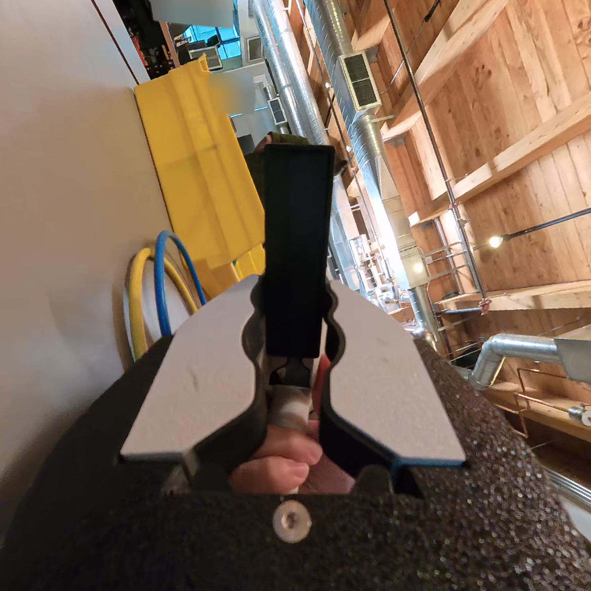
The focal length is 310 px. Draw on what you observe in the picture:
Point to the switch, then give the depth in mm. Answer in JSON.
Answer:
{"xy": [296, 241], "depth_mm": 117}

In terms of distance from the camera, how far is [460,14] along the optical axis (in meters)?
2.698

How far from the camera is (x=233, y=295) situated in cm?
11.1

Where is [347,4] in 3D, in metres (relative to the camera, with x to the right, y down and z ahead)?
(0.737, -4.141, 4.646)

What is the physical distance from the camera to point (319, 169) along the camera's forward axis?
10.9 cm

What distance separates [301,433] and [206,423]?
0.415 feet

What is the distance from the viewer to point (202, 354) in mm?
86

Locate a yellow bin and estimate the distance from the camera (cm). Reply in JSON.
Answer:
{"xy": [195, 184], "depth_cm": 36.7}

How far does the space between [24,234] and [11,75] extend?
82 millimetres

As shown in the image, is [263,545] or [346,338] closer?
[263,545]

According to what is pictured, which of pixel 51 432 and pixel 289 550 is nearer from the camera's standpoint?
pixel 289 550

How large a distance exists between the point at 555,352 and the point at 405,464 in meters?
2.921

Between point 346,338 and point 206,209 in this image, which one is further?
point 206,209

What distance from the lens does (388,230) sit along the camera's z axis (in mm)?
4012

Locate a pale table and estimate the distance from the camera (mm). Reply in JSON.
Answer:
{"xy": [21, 216], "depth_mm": 107}

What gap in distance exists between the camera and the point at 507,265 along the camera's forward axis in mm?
3492

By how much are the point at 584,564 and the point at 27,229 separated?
163 millimetres

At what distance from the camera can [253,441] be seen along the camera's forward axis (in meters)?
0.072

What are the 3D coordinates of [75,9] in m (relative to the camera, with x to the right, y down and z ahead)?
(-0.186, -0.241, 0.274)

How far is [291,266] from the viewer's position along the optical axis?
0.394 ft
